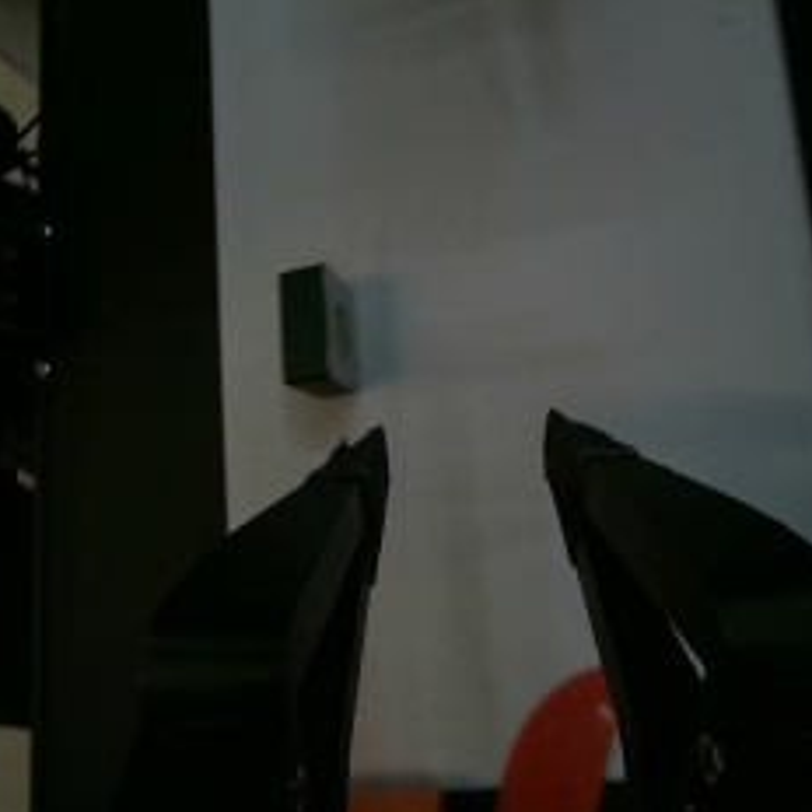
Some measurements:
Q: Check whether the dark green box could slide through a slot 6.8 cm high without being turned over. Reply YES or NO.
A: YES.
